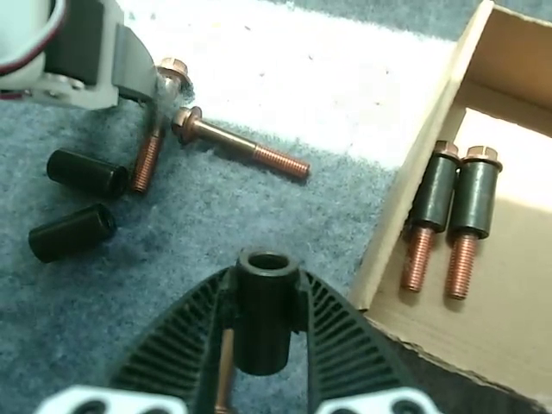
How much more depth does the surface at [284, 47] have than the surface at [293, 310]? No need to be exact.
by 10 centimeters

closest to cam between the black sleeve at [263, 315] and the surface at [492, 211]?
The black sleeve at [263, 315] is closest.

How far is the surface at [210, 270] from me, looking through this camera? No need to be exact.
The surface at [210, 270] sits about 19 centimeters away.

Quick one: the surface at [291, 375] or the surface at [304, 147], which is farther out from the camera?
The surface at [304, 147].

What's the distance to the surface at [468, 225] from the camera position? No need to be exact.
Estimated at 18 centimeters.

